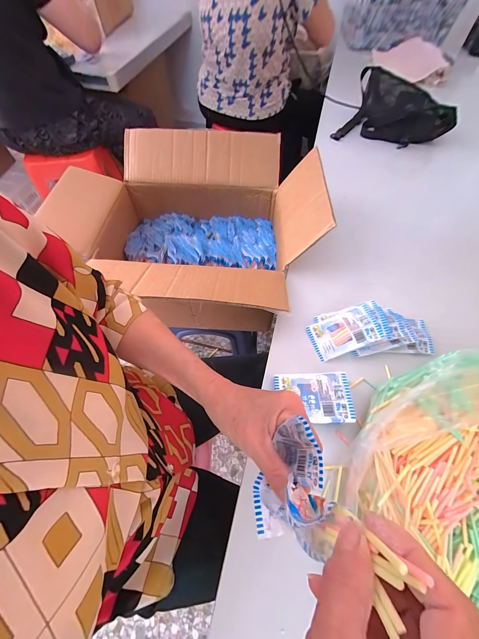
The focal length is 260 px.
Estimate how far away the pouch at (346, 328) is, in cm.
42.8
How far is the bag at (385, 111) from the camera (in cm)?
73.8
